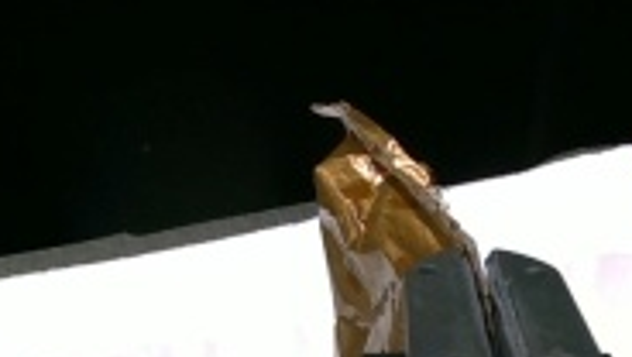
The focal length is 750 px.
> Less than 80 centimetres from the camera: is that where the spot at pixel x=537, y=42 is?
no
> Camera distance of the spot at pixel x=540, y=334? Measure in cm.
8.1 centimetres
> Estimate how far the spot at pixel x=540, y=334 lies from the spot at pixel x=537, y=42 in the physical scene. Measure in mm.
1298 millimetres
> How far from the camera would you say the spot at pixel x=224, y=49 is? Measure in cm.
117.9 centimetres
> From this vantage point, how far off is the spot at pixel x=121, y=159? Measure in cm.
123.7 centimetres
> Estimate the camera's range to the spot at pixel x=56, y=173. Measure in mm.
1224 millimetres
